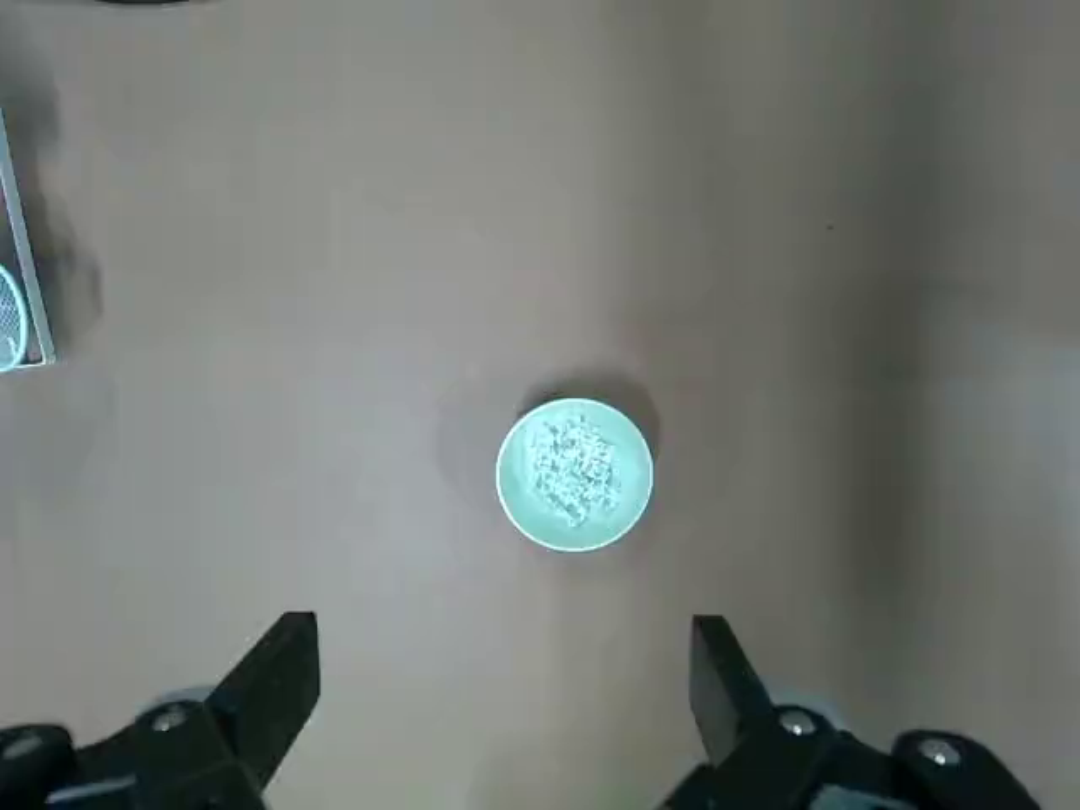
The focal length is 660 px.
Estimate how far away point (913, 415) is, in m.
0.607
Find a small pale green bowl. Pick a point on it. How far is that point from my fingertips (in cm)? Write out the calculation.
Where the fingertips would meet: pixel (508, 626), depth: about 15.6 cm
Small pale green bowl: pixel (534, 518), depth: about 59.0 cm
Forward = object depth - fingertip depth = 59.0 - 15.6 = 43.4 cm
Right of the fingertips: about 0.0 cm
Down from the fingertips: about 4.3 cm
Straight-line distance = sqrt(forward^2 + right^2 + down^2) = sqrt(43.4^2 + 0.0^2 + 4.3^2) = 43.6 cm
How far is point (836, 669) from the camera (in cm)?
63.8
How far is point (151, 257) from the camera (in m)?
0.591
